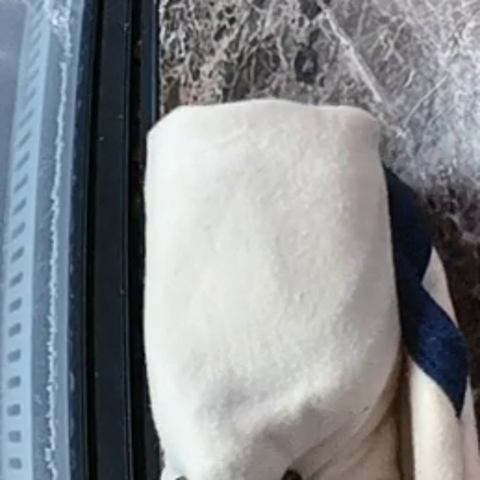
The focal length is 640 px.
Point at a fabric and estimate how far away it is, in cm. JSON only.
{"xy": [297, 358], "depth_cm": 8.3}
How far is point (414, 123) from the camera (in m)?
0.113
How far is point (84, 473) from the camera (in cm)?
19.0
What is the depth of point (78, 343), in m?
0.207
